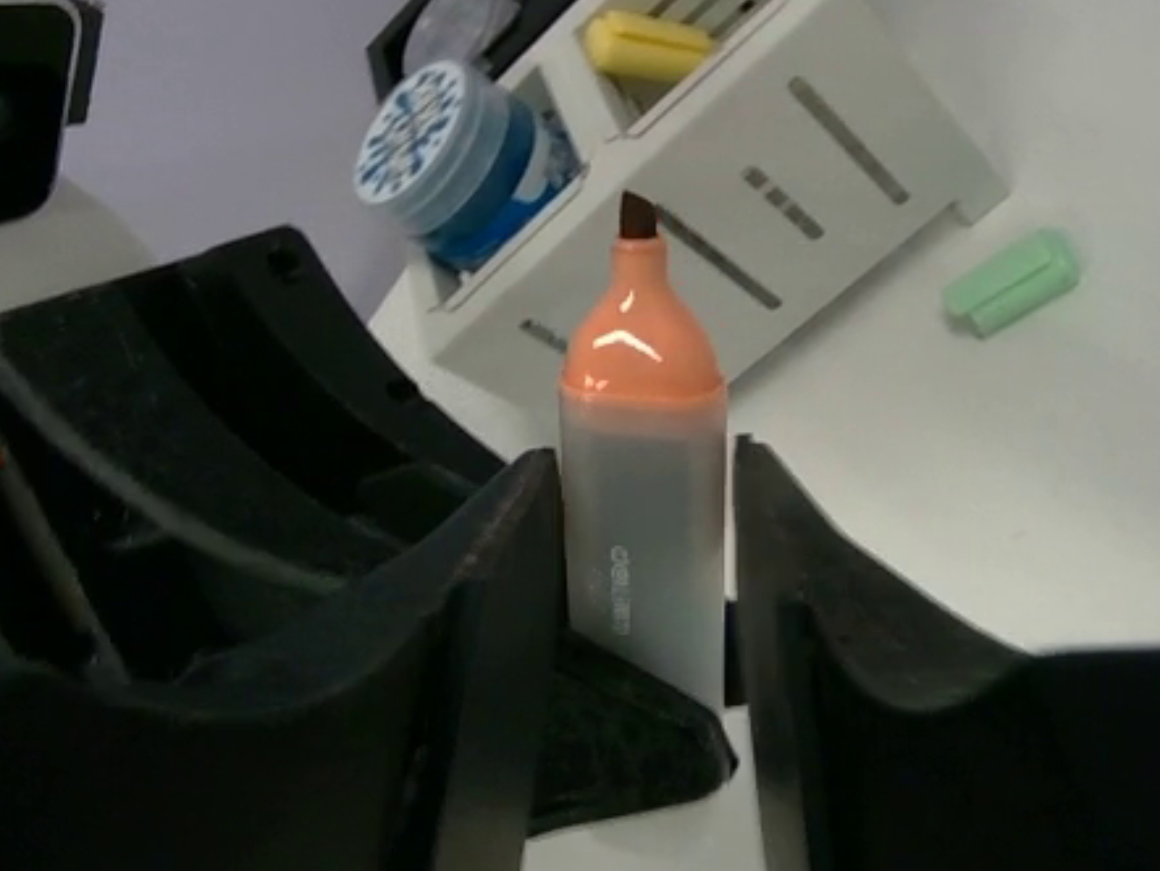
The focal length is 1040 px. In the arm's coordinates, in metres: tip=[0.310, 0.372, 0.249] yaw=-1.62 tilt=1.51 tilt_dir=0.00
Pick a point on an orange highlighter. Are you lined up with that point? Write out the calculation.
Orange highlighter: at (644, 394)
Where the gripper would land if lowered straight down: (645, 469)
Offset right in the picture ≈ 0.009 m
Offset up in the picture ≈ 0.002 m
Picture right, in the arm's axes = (cos(yaw), sin(yaw)) = (cos(-1.62), sin(-1.62)) = (-0.049, -0.999)
Picture up, in the arm's axes = (-sin(yaw), cos(yaw)) = (0.999, -0.049)
Move = offset right × picture right + offset up × picture up = 0.009 × (-0.049, -0.999) + 0.002 × (0.999, -0.049) = (0.002, -0.009) m
Goal = tip + move = (0.310, 0.372) + (0.002, -0.009) = (0.312, 0.363) m
Length of the move = √(0.002² + (-0.009)²) = 0.009 m
Lined up (within 0.02 m)? 0.009 < 0.02, so yes
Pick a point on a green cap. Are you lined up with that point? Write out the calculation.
Green cap: at (1035, 268)
Where the gripper would land if lowered straight down: (645, 469)
Offset right in the picture ≈ 0.013 m
Offset up in the picture ≈ 0.156 m
Picture right, in the arm's axes = (cos(yaw), sin(yaw)) = (cos(-1.62), sin(-1.62)) = (-0.049, -0.999)
Picture up, in the arm's axes = (-sin(yaw), cos(yaw)) = (0.999, -0.049)
Move = offset right × picture right + offset up × picture up = 0.013 × (-0.049, -0.999) + 0.156 × (0.999, -0.049) = (0.155, -0.021) m
Goal = tip + move = (0.310, 0.372) + (0.155, -0.021) = (0.465, 0.351) m
Length of the move = √(0.155² + (-0.021)²) = 0.156 m
Lined up (within 0.02 m)? 0.156 ≥ 0.02, so no
